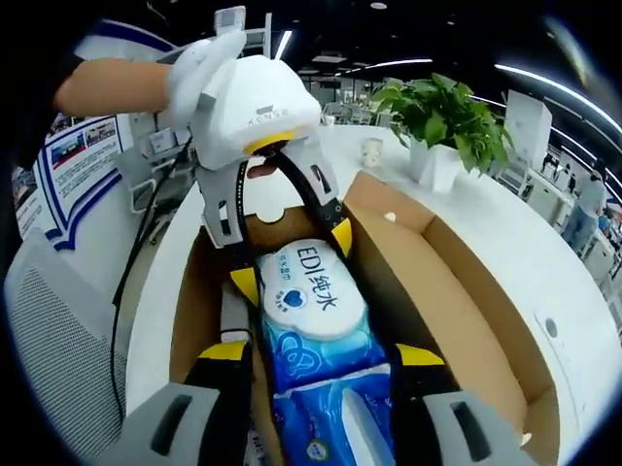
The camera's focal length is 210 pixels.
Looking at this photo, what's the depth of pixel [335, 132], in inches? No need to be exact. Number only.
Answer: 41
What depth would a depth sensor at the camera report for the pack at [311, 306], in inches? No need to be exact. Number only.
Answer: 6
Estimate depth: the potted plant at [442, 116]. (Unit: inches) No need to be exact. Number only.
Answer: 12
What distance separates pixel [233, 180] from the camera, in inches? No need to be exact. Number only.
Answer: 5
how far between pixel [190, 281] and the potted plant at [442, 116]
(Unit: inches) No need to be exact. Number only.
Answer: 20
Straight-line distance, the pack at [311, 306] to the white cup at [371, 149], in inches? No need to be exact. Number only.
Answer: 21
